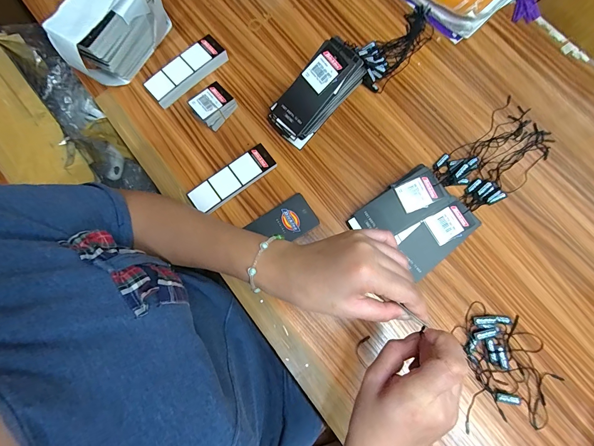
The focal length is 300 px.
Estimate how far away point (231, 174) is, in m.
0.39
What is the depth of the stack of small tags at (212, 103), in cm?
41.2
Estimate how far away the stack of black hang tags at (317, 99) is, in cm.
39.0
